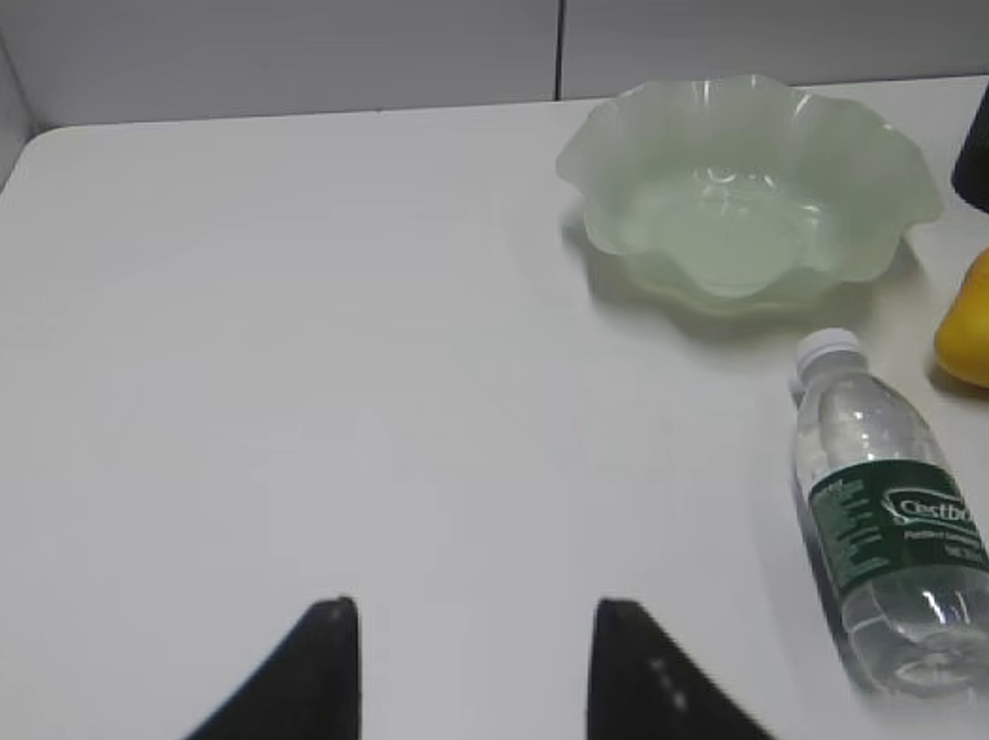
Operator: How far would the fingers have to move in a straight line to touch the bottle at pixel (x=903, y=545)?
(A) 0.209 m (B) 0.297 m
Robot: (B)
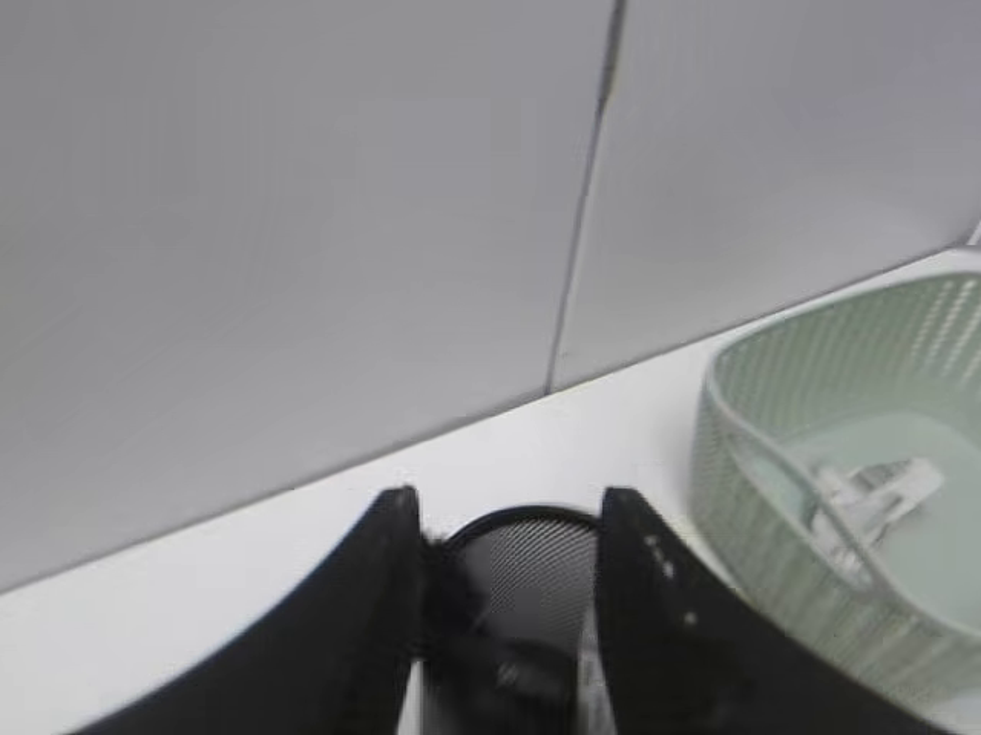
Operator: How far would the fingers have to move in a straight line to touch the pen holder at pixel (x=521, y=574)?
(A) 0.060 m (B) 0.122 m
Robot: (B)
